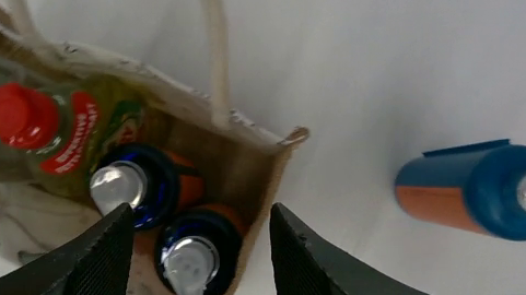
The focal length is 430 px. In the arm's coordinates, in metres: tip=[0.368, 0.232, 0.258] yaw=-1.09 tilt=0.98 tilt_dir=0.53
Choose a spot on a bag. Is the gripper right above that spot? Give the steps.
Bag: pixel (241, 158)
Going straight down, the gripper lands at: (221, 204)
Gap right in the image ≈ 0.015 m
Gap up in the image ≈ 0.040 m
Image right, in the arm's axes = (cos(yaw), sin(yaw)) = (cos(-1.09), sin(-1.09)) = (0.462, -0.887)
Image up, in the arm's axes = (-sin(yaw), cos(yaw)) = (0.887, 0.462)
Move = gap right * image right + gap up * image up = 0.015 * (0.462, -0.887) + 0.040 * (0.887, 0.462) = (0.042, 0.005) m
New position = tip + move = (0.368, 0.232) + (0.042, 0.005) = (0.410, 0.237) m
Distance to move = sqrt(0.042^2 + 0.005^2) = 0.042 m
Lined up (within 0.02 m)? 0.042 >= 0.02, so no
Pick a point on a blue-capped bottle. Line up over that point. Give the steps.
Blue-capped bottle: pixel (491, 187)
Going straight down, the gripper lands at: (221, 204)
Gap right in the image ≈ 0.153 m
Gap up in the image ≈ 0.010 m
Image right, in the arm's axes = (cos(yaw), sin(yaw)) = (cos(-1.09), sin(-1.09)) = (0.462, -0.887)
Image up, in the arm's axes = (-sin(yaw), cos(yaw)) = (0.887, 0.462)
Move = gap right * image right + gap up * image up = 0.153 * (0.462, -0.887) + 0.010 * (0.887, 0.462) = (0.080, -0.131) m
New position = tip + move = (0.368, 0.232) + (0.080, -0.131) = (0.448, 0.101) m
Distance to move = sqrt(0.080^2 + (-0.131)^2) = 0.153 m
Lined up to begin with (within 0.02 m)? 0.153 >= 0.02, so no
